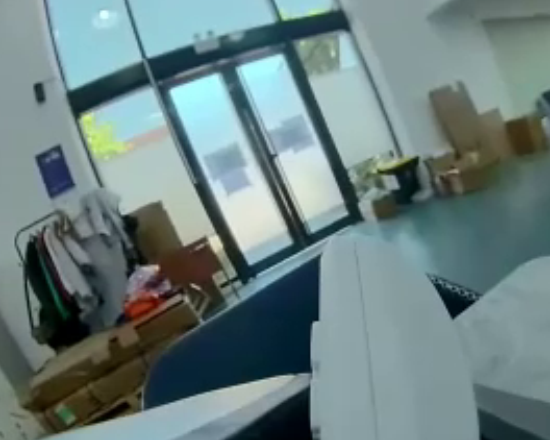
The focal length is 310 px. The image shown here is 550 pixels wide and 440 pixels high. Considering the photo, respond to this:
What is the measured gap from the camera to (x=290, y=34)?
3.790 m

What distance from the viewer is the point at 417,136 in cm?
394.8

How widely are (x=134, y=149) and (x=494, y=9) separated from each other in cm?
615.6

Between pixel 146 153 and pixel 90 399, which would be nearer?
pixel 90 399

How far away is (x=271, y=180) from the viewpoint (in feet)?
12.670

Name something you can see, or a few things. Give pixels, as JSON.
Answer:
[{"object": "remote control", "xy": [386, 395]}]

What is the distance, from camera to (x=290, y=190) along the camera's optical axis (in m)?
3.923

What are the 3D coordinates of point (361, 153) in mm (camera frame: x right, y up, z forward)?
(1143, 907, 4073)

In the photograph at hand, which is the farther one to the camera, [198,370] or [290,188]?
[290,188]

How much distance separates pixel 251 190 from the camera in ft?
12.571

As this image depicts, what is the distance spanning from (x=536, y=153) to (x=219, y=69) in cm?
444.5

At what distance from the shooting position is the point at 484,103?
4156 mm

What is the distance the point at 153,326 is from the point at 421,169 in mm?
3592

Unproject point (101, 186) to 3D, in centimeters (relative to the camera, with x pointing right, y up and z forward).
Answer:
(-192.0, 35.6, 338.6)

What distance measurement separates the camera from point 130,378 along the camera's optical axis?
197.9 centimetres

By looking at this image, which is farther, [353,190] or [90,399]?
[353,190]

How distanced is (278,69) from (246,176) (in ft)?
4.673

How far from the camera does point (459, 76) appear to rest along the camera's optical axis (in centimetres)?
403.8
